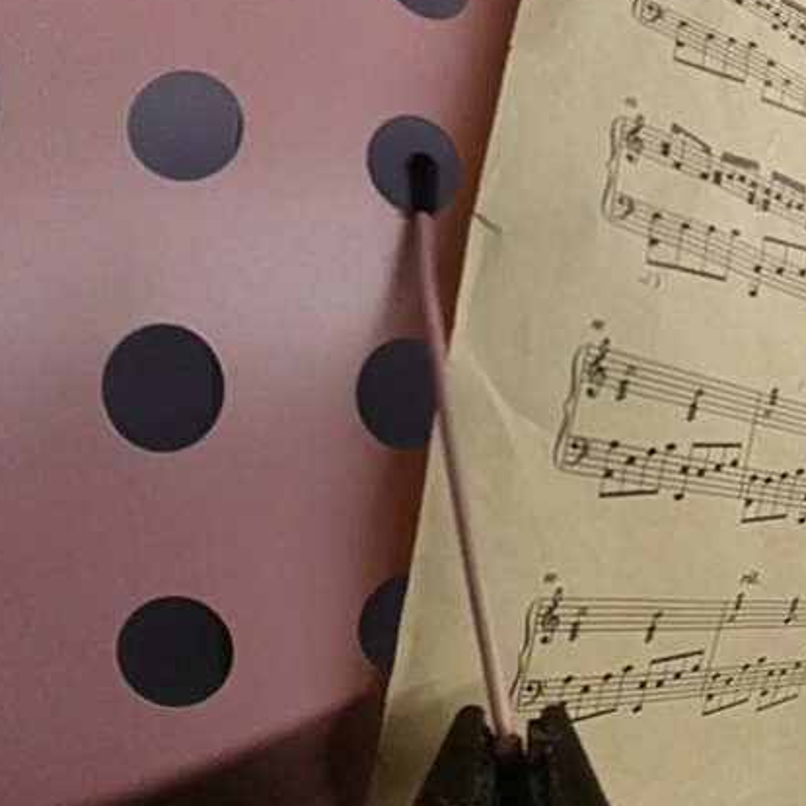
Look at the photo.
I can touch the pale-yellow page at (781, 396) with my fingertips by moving 58 millimeters right, 32 millimeters up and 58 millimeters forward.
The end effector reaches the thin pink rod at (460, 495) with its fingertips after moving 9 millimeters left, 26 millimeters up and 30 millimeters forward.
